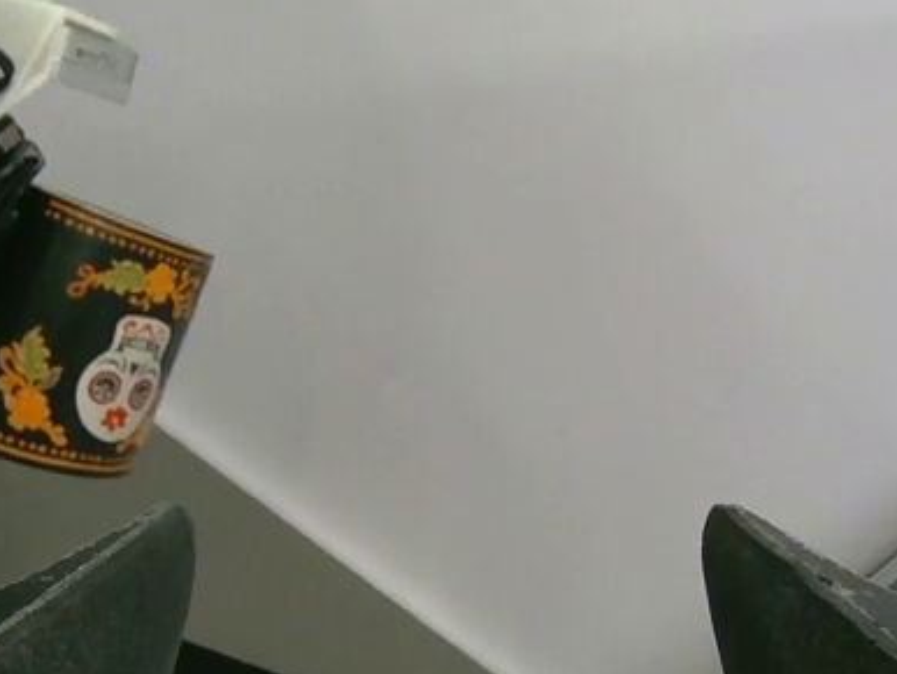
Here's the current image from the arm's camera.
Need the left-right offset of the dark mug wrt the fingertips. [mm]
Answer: Left by 154 mm.
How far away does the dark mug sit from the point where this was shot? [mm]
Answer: 373 mm.
